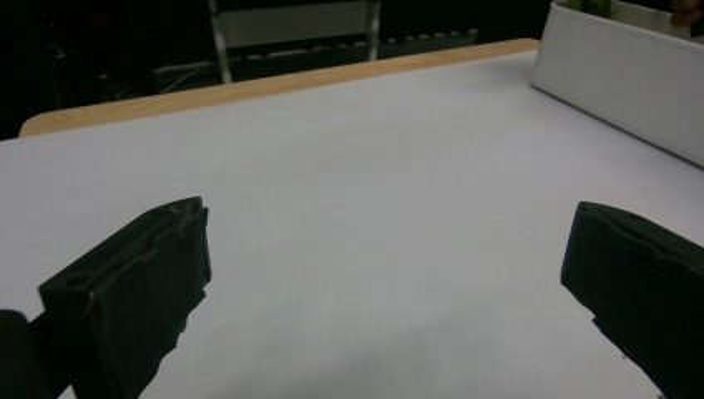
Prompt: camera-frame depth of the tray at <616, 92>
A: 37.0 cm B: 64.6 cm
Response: A

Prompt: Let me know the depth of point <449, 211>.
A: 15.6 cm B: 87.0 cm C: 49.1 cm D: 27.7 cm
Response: D

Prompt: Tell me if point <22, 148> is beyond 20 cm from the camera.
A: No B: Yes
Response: B

